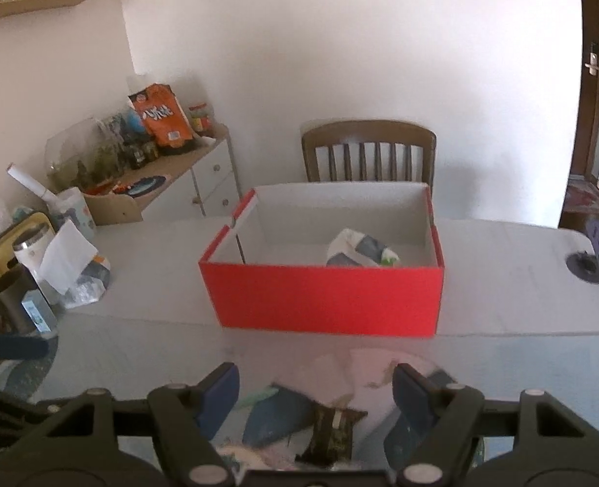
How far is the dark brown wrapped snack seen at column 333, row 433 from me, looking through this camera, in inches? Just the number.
11.5
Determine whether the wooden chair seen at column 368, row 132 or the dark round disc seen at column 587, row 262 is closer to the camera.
dark round disc
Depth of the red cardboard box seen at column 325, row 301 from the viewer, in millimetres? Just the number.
405
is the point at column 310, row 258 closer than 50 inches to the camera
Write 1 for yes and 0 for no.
1
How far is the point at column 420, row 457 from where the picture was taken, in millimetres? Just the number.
56
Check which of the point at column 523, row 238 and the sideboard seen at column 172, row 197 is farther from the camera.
sideboard seen at column 172, row 197
